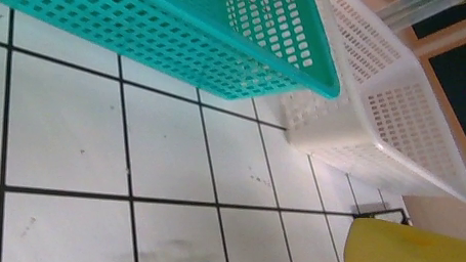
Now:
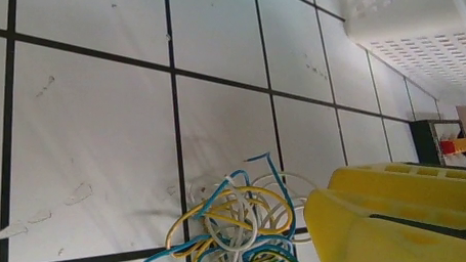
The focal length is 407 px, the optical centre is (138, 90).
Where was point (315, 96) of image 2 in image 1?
[259, 203]
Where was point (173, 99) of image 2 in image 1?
[132, 224]
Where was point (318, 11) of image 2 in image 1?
[260, 126]
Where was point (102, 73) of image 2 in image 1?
[73, 209]
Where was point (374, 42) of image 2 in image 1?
[311, 149]
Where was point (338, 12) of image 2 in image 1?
[280, 123]
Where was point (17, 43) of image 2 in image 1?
[7, 194]
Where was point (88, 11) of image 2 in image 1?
[62, 159]
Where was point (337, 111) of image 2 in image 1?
[280, 213]
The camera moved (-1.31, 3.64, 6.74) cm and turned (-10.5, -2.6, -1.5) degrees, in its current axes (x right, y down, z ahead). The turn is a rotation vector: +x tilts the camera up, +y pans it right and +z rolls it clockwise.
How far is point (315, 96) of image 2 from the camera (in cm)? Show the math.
In image 1: (259, 203)
Lens distortion: small
With the camera's turn undone = (259, 203) rotated by (10.5, 2.6, 1.5) degrees = (273, 130)
Disparity in x = 273 - 315 = -42 px
Pixels from centre = 273 - 138 = 135 px
Depth = (focal length · move right - pixels from centre · move ahead) / disparity = (407 · (-1.31) - 135 · 6.74) / (-42) = (-533.17 - 909.9) / (-42) = -1443.07 / (-42) = 34.4 cm
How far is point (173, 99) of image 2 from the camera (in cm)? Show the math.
In image 1: (132, 224)
Lens distortion: small
With the camera's turn undone = (132, 224) rotated by (10.5, 2.6, 1.5) degrees = (148, 145)
Disparity in y = 145 - 99 = 46 px
Pixels from centre = 145 - 90 = 55 px
Depth = (focal length · move down - pixels from centre · move ahead) / disparity = (407 · 3.64 - 55 · 6.74) / 46 = (1481.48 - 370.7) / 46 = 1110.78 / 46 = 24.1 cm
